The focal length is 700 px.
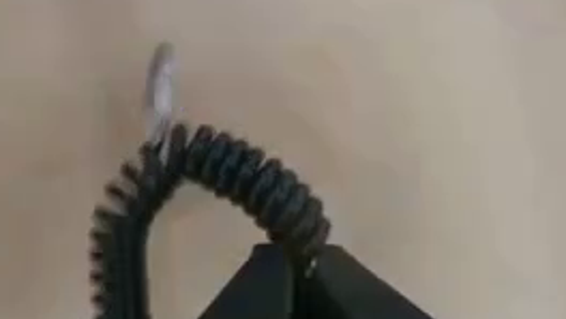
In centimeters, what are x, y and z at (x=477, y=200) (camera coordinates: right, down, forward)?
(4.5, 0.9, 16.4)

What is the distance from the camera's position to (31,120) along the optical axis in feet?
0.48

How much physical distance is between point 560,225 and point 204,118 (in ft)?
0.29

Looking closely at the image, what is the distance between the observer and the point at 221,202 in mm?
155

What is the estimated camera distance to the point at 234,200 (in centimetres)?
11.3

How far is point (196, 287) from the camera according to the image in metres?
0.15

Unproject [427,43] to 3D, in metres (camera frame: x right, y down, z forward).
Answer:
(0.033, -0.026, 0.160)

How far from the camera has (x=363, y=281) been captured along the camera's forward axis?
0.09m

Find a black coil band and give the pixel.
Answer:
[185,202]

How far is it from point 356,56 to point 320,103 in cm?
1.3

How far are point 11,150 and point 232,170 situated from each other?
6.1 centimetres

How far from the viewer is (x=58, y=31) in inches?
5.78

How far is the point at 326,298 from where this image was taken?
0.09 m

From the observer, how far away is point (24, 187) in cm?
14.8

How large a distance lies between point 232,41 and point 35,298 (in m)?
0.07
